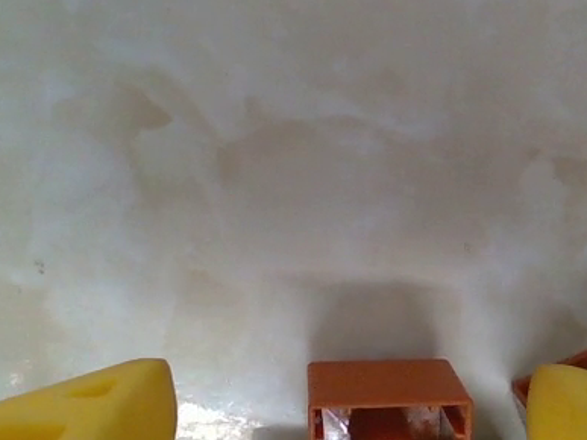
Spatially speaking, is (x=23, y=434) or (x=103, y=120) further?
(x=103, y=120)

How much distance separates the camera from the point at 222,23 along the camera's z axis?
0.409ft

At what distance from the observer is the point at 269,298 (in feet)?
0.444

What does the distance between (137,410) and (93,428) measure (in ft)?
0.035

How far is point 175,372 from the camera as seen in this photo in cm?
13.8

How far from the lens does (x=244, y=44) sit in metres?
0.125

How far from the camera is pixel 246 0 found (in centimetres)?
12.4

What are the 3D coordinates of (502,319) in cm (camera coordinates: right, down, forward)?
(4.8, 2.3, 13.6)

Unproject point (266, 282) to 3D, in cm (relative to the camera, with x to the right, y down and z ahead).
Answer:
(-0.6, 1.4, 13.5)

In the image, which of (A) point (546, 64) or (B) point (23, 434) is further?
(A) point (546, 64)

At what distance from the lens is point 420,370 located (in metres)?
0.130

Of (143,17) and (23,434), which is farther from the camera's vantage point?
(143,17)

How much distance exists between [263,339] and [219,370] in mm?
12

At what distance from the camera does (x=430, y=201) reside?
0.131 m

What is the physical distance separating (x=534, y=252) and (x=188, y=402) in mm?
85

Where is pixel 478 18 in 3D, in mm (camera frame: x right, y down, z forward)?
(40, -44, 124)

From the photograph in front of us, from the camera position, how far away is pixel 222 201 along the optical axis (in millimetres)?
131

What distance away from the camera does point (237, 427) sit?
0.141 meters

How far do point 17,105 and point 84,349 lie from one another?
54 mm

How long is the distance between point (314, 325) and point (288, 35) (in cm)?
6.4

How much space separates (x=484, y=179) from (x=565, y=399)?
6.1 cm
